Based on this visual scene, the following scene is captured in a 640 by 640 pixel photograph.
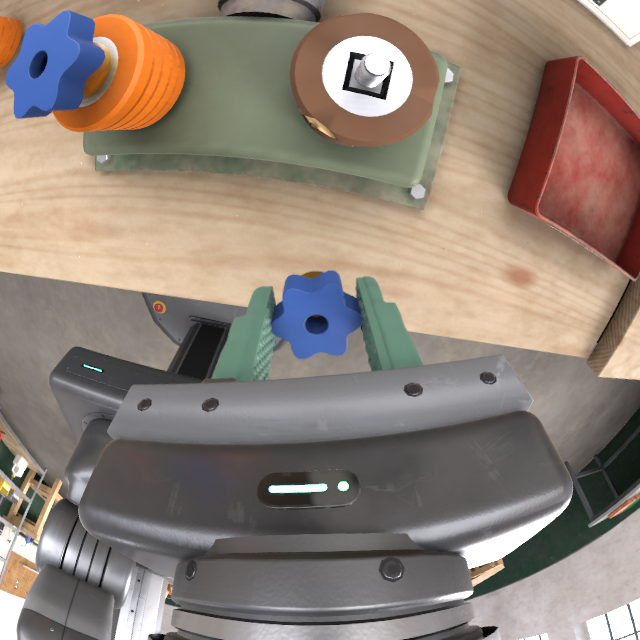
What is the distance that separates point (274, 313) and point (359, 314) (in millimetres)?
41

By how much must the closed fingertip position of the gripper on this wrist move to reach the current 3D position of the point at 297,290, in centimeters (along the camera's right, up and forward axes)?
(-0.8, 0.1, -3.1)

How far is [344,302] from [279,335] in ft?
0.114

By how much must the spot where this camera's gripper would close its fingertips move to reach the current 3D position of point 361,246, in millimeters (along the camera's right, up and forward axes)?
(36, 49, 82)

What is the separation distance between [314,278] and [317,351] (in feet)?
0.117

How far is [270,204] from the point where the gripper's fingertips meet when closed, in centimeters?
10.6

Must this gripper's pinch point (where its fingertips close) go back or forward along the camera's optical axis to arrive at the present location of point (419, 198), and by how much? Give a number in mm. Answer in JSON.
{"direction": "forward", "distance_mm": 47}

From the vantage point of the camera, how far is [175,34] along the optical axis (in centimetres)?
10.6

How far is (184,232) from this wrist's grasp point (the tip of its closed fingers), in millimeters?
146

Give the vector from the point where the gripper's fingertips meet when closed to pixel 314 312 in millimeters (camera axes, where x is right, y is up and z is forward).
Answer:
(0, -8, -25)

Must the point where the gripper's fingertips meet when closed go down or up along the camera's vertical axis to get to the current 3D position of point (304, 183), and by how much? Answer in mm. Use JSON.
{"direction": "up", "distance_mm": 89}

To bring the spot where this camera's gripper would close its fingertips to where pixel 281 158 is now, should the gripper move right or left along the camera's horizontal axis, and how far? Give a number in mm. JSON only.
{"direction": "left", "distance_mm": 19}

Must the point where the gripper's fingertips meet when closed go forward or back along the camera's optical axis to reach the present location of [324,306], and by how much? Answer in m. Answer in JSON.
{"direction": "back", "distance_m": 0.026}

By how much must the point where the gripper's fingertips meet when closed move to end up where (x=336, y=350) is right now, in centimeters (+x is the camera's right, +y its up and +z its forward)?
(1.0, -2.7, -1.3)

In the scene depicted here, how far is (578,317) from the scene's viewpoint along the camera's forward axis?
28.8 centimetres

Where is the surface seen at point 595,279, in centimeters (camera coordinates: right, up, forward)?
(32.8, 4.8, 25.9)

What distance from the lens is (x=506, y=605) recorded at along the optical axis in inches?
102.35

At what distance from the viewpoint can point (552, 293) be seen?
0.885 feet

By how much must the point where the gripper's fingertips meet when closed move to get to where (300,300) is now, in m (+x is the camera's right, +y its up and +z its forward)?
(-0.006, -0.003, -0.028)

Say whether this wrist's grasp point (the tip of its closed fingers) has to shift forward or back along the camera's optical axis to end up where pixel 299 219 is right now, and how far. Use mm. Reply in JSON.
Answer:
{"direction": "forward", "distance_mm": 69}
